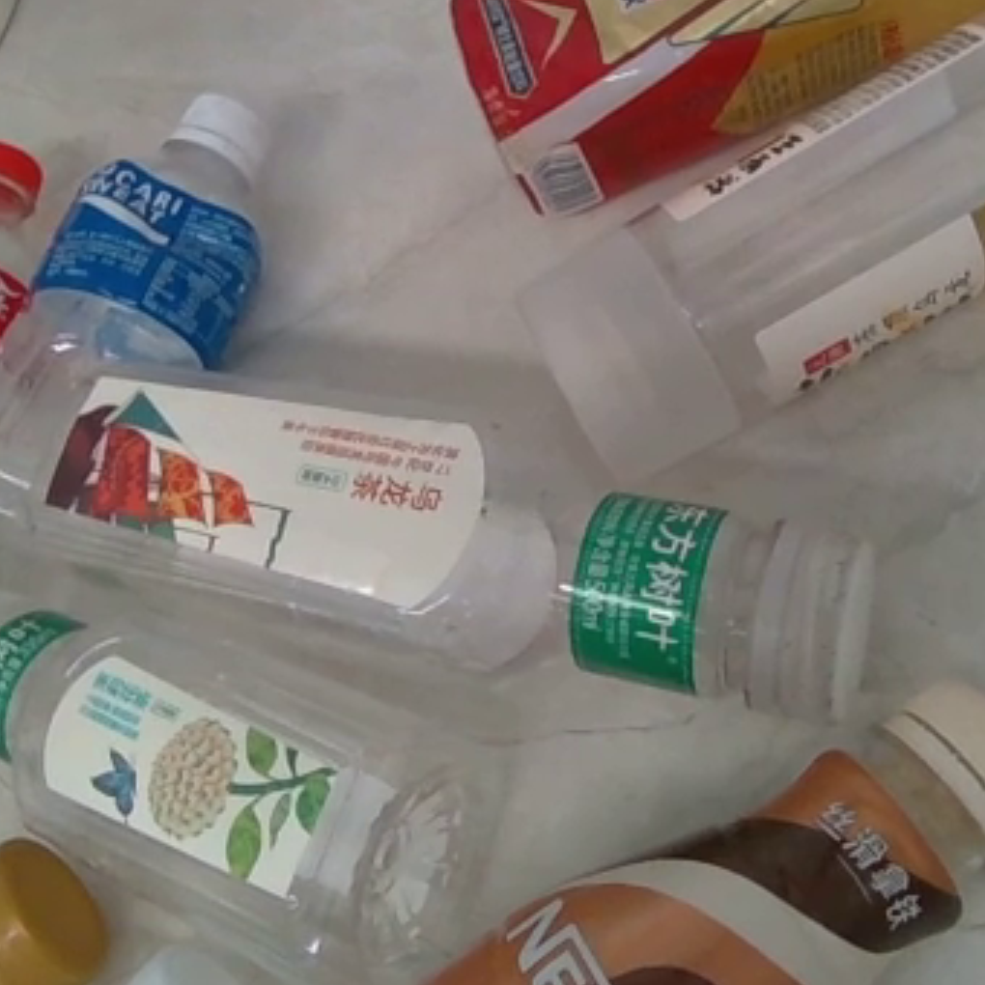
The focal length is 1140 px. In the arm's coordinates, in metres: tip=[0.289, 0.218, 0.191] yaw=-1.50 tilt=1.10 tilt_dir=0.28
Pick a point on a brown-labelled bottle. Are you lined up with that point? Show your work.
Brown-labelled bottle: pixel (725, 934)
Spot straight below the gripper: (763, 958)
Offset right in the picture ~ -0.006 m
Offset up in the picture ~ 0.003 m
Picture right, in the arm's axes = (cos(yaw), sin(yaw)) = (cos(-1.50), sin(-1.50)) = (0.071, -0.997)
Picture up, in the arm's axes = (-sin(yaw), cos(yaw)) = (0.997, 0.071)
Move = offset right * picture right + offset up * picture up = -0.006 * (0.071, -0.997) + 0.003 * (0.997, 0.071) = (0.003, 0.006) m
Goal = tip + move = (0.289, 0.218) + (0.003, 0.006) = (0.292, 0.224) m
Distance to move = sqrt(0.003**2 + 0.006**2) = 0.007 m
Lined up (within 0.02 m)? 0.007 < 0.02, so yes
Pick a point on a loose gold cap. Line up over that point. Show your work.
Loose gold cap: pixel (15, 928)
Spot straight below the gripper: (763, 958)
Offset right in the picture ~ -0.170 m
Offset up in the picture ~ 0.014 m
Picture right, in the arm's axes = (cos(yaw), sin(yaw)) = (cos(-1.50), sin(-1.50)) = (0.071, -0.997)
Picture up, in the arm's axes = (-sin(yaw), cos(yaw)) = (0.997, 0.071)
Move = offset right * picture right + offset up * picture up = -0.170 * (0.071, -0.997) + 0.014 * (0.997, 0.071) = (0.002, 0.170) m
Goal = tip + move = (0.289, 0.218) + (0.002, 0.170) = (0.291, 0.388) m
Distance to move = sqrt(0.002**2 + 0.170**2) = 0.170 m
Lined up already (within 0.02 m)? 0.170 >= 0.02, so no
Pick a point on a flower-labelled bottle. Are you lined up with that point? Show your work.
Flower-labelled bottle: pixel (189, 780)
Spot straight below the gripper: (763, 958)
Offset right in the picture ~ -0.113 m
Offset up in the picture ~ 0.037 m
Picture right, in the arm's axes = (cos(yaw), sin(yaw)) = (cos(-1.50), sin(-1.50)) = (0.071, -0.997)
Picture up, in the arm's axes = (-sin(yaw), cos(yaw)) = (0.997, 0.071)
Move = offset right * picture right + offset up * picture up = -0.113 * (0.071, -0.997) + 0.037 * (0.997, 0.071) = (0.029, 0.115) m
Goal = tip + move = (0.289, 0.218) + (0.029, 0.115) = (0.318, 0.333) m
Distance to move = sqrt(0.029**2 + 0.115**2) = 0.119 m
Lined up (within 0.02 m)? 0.119 >= 0.02, so no
